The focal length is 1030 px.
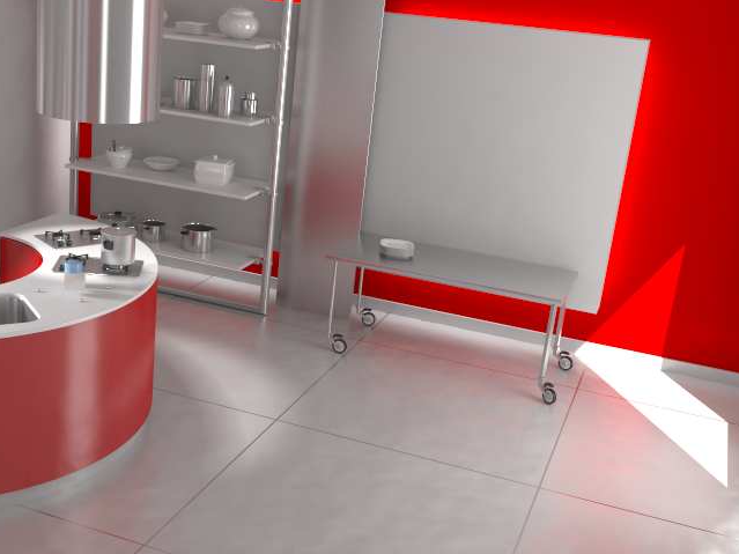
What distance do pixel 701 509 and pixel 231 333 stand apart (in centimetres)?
323

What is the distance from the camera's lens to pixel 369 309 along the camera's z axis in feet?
24.6

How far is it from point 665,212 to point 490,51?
5.23ft

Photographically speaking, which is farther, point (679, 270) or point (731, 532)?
point (679, 270)

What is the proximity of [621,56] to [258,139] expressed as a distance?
102 inches

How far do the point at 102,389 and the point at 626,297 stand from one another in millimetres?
3931

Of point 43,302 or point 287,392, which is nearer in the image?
point 43,302

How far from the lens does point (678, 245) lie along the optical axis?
709 centimetres

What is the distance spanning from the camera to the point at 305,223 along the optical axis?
7.50 metres

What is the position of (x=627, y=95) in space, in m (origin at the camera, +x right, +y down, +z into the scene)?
(1.62, -1.15, 6.66)

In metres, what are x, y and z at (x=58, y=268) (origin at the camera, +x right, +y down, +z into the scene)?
(-1.62, -0.04, 5.23)

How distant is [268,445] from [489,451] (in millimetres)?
1240

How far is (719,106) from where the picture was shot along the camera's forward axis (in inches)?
268

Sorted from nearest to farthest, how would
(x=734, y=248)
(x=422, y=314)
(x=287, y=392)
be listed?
(x=287, y=392), (x=734, y=248), (x=422, y=314)

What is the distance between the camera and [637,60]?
659 centimetres

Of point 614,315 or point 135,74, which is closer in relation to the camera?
point 135,74

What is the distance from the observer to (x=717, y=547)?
508 centimetres

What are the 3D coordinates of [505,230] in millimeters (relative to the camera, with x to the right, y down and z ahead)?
(926, -315, 7124)

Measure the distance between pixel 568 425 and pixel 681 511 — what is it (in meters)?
1.01

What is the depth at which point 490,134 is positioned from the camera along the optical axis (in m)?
6.99

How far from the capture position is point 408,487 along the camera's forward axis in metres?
5.28

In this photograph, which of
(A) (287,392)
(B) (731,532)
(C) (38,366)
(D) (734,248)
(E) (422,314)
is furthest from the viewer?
(E) (422,314)

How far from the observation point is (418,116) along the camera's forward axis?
7.11m
